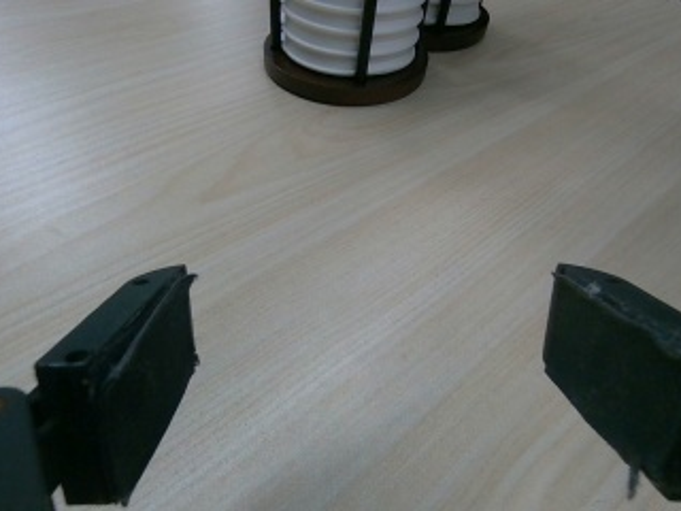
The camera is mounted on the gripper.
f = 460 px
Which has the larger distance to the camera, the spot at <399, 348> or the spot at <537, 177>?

the spot at <537, 177>

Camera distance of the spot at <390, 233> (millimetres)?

roughly 206 mm

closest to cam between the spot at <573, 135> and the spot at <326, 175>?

the spot at <326, 175>

